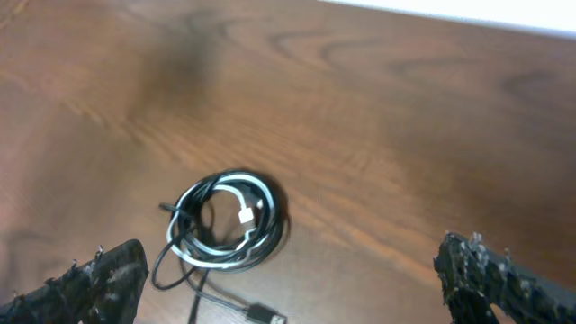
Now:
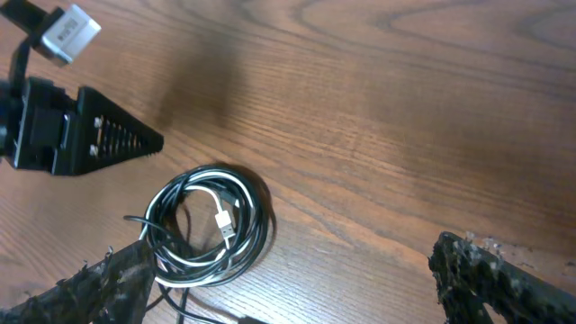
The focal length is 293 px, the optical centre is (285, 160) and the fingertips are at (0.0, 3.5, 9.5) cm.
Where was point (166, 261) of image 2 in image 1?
[191, 246]
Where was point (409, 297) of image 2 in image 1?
[401, 297]
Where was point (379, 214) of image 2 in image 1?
[380, 225]
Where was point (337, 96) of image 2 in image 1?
[352, 124]
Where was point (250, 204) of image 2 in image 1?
[270, 206]
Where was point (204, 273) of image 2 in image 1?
[225, 259]
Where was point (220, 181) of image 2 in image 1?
[245, 184]
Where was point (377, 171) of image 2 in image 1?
[382, 189]
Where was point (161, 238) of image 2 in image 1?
[188, 226]
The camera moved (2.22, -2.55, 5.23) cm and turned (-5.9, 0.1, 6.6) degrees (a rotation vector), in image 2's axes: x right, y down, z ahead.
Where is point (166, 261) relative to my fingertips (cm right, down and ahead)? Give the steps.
Same point in image 1: (191, 246)
Lens distortion: small
With the camera's turn undone = (191, 246) rotated by (5.9, -0.1, -6.6) degrees = (201, 224)
Shift in y = 224 - 261 = -37 px
Pixels from centre = 224 - 160 = 64 px
Depth = (focal length × move down - pixels from centre × move ahead) / shift = (293 × (-2.55) - 64 × 5.23) / (-37) = (-747.15 - 334.72) / (-37) = -1081.87 / (-37) = 29.2 cm
Right of the camera = (x - centre x) × depth / focal length = (166 - 285) × 29.2 / 293 = -11.9 cm
Down from the camera = (y - centre y) × depth / focal length = (261 - 160) × 29.2 / 293 = 10.1 cm
From the fingertips = (right, down, depth) - fingertips = (-11.9, 10.1, 29.2) - (0.0, 3.5, 9.5) = (-11.9, 6.6, 19.7) cm
Between the fingers? no
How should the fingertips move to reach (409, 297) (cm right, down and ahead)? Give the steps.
Same point in image 1: (401, 297)
Lens distortion: small
With the camera's turn undone = (401, 297) rotated by (5.9, -0.1, -6.6) degrees = (409, 248)
Shift in y = 248 - 297 = -49 px
Pixels from centre = 248 - 160 = 88 px
Depth = (focal length × move down - pixels from centre × move ahead) / shift = (293 × (-2.55) - 88 × 5.23) / (-49) = (-747.15 - 460.24) / (-49) = -1207.39 / (-49) = 24.6 cm
Right of the camera ≈ 10.5 cm
Down from the camera ≈ 11.7 cm
From the fingertips = (right, down, depth) - fingertips = (10.5, 11.7, 24.6) - (0.0, 3.5, 9.5) = (10.5, 8.2, 15.1) cm
Between the fingers? no
